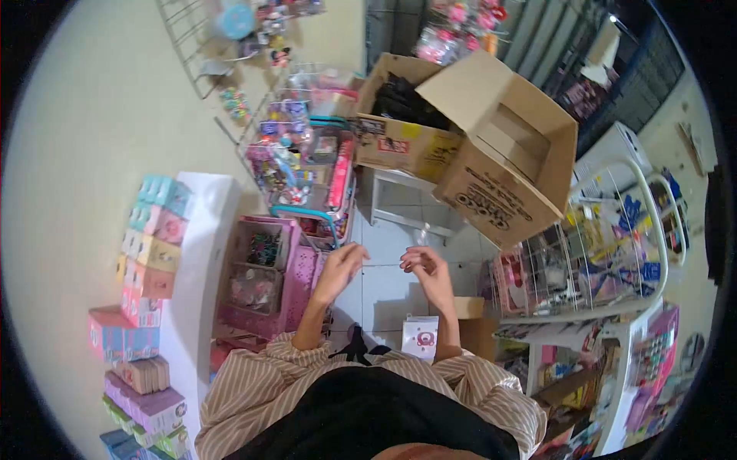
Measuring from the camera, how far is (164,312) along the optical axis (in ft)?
0.914

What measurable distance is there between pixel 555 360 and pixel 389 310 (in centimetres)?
98.1

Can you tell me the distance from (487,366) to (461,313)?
753 mm

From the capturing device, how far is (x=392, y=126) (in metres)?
0.613

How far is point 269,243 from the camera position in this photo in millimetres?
566

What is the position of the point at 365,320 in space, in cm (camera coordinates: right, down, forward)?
(1.2, 55.0, 128.7)

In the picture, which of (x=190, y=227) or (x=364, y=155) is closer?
(x=190, y=227)

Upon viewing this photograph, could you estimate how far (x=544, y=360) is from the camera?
610 mm

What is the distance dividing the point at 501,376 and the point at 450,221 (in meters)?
1.327

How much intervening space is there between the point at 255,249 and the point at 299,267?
288 mm

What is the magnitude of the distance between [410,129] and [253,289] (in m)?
0.571

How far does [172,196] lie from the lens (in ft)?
0.902

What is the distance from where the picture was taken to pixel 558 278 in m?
0.666

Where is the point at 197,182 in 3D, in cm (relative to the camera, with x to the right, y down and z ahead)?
(-30.5, -7.7, 35.3)

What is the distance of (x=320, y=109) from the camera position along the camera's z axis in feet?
3.001

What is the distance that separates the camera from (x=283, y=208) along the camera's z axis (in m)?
0.794

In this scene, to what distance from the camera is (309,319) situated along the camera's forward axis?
1.158 ft

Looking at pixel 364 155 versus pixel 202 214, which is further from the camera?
pixel 364 155

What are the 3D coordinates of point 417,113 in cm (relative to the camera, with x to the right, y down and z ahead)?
(17.1, -35.2, 67.9)

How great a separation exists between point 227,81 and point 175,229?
343mm
